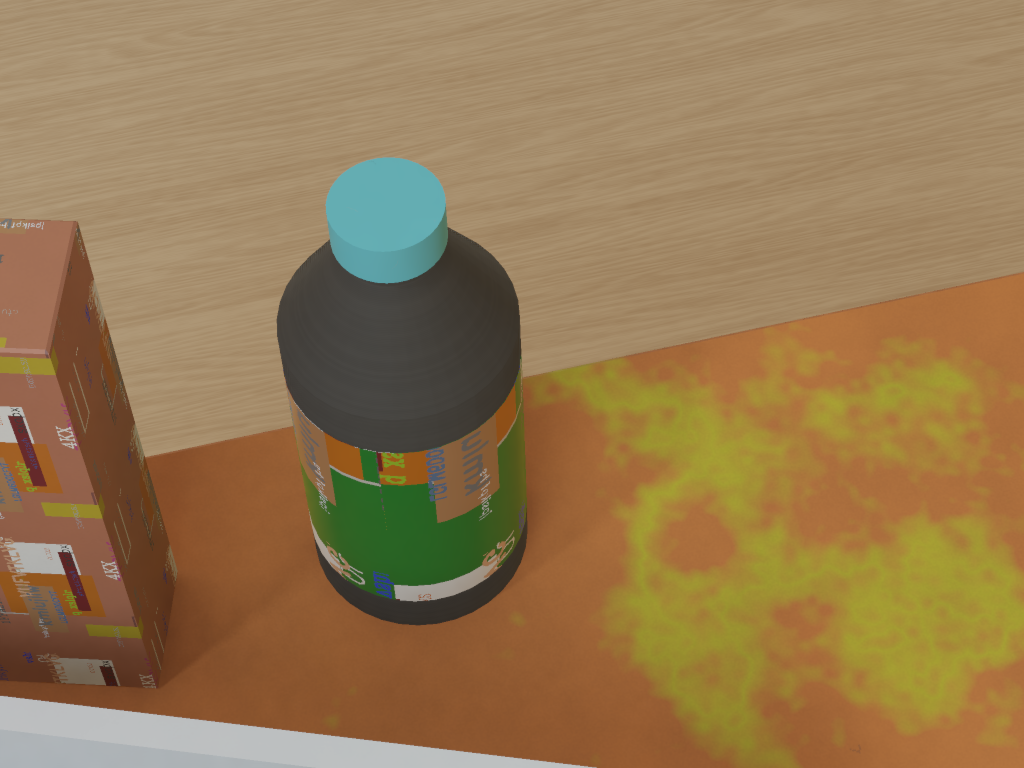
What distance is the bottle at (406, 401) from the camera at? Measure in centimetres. about 60.9 centimetres
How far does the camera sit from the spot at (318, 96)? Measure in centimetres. about 165.9 centimetres
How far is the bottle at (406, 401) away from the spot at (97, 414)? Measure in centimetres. about 7.9 centimetres
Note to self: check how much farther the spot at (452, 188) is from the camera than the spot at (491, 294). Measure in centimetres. about 99.1 centimetres
